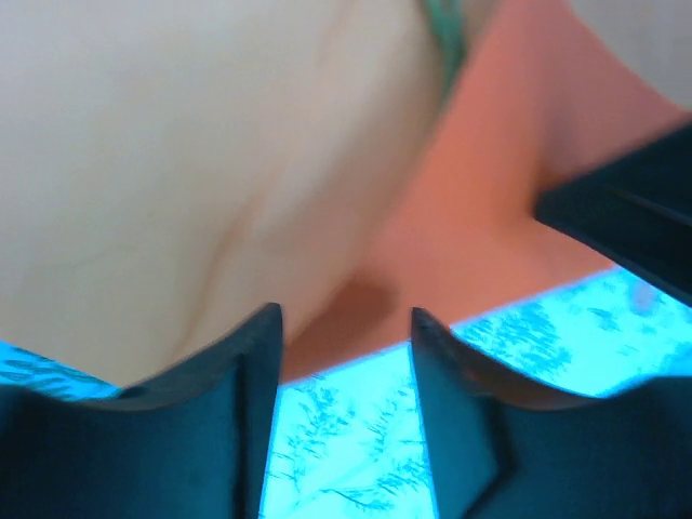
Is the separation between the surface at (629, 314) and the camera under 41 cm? Yes
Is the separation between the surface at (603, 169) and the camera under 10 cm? No
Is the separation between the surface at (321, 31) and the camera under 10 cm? No
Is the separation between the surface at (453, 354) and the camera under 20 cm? Yes
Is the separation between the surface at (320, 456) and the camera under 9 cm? No
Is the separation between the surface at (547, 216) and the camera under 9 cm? No
